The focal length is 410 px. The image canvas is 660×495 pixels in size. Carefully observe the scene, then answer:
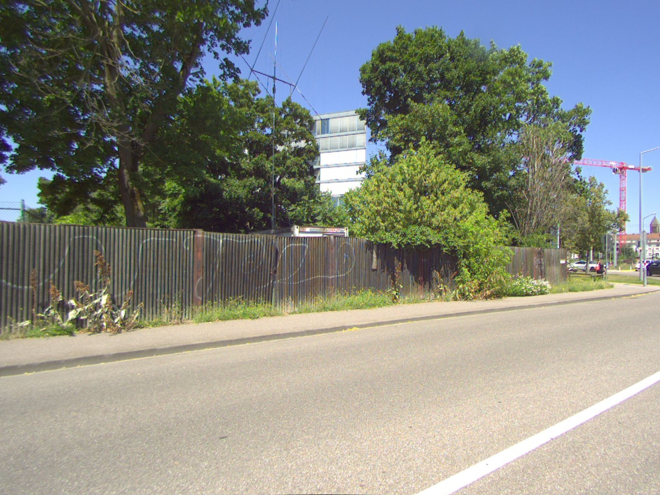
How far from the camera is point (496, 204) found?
72.7 ft

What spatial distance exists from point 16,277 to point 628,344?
439 inches

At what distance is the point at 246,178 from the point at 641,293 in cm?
2340

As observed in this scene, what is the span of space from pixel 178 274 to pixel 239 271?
4.81ft

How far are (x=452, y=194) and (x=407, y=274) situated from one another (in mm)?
6804

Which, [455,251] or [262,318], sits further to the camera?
[455,251]

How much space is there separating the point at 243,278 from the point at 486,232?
10.1 m

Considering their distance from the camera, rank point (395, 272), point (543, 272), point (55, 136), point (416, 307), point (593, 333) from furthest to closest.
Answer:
point (543, 272)
point (55, 136)
point (395, 272)
point (416, 307)
point (593, 333)

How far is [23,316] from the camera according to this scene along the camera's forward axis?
7587 millimetres

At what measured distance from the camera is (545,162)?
21309 millimetres

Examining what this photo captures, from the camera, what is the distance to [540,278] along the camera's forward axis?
17.7 metres

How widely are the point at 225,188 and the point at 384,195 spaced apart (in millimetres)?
12721

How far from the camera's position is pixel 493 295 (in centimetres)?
1513

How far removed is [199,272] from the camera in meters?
9.60

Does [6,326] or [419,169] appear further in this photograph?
[419,169]

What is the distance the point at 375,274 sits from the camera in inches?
516

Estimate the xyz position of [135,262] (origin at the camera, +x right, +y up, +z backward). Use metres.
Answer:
(-4.26, -0.31, -8.83)

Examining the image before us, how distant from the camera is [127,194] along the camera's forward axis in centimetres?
1702

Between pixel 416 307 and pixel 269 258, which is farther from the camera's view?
pixel 416 307

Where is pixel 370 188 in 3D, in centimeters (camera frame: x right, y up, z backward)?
(186, 261, -1876)

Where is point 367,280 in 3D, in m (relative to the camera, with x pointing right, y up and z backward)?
(1.19, -1.00, -12.92)

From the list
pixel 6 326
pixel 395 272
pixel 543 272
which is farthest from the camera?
pixel 543 272

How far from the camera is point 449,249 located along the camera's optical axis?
15.5m
